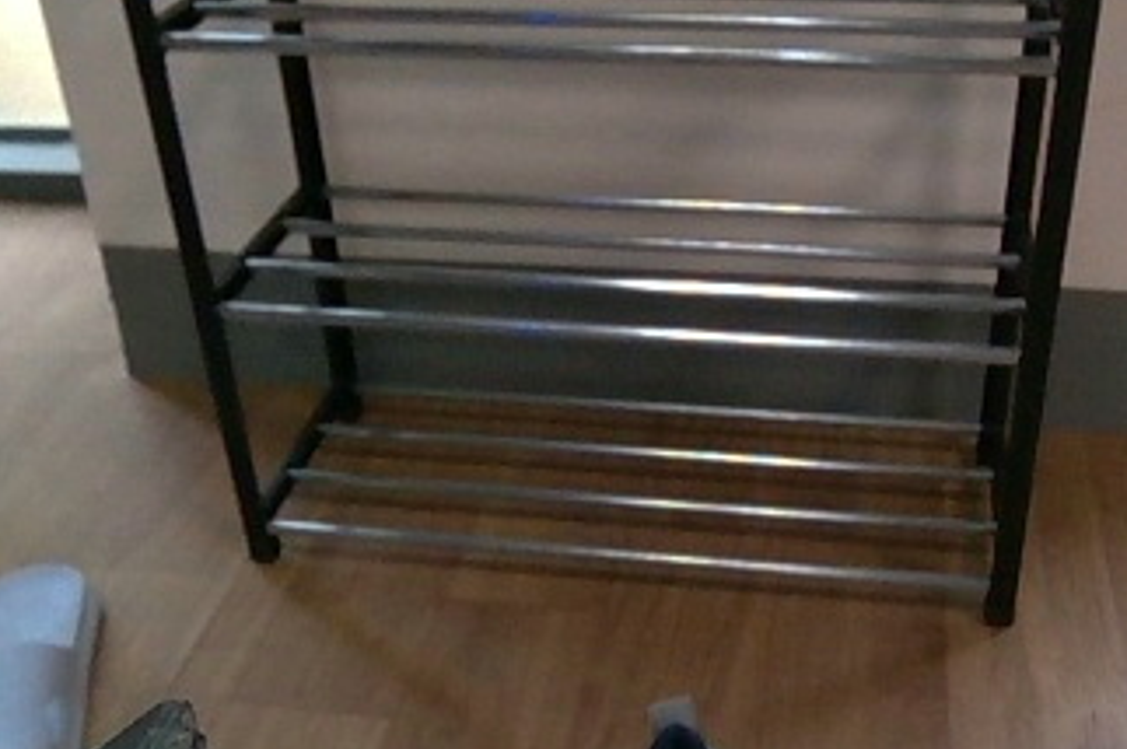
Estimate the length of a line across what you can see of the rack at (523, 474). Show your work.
True size ≈ 48.5 cm
Edge pixels: (148, 105), (1086, 105)
Size in pixels = 1086 - 148 = 938 px
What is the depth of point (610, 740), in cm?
79.1
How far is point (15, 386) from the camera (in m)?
1.125
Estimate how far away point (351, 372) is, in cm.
107.0
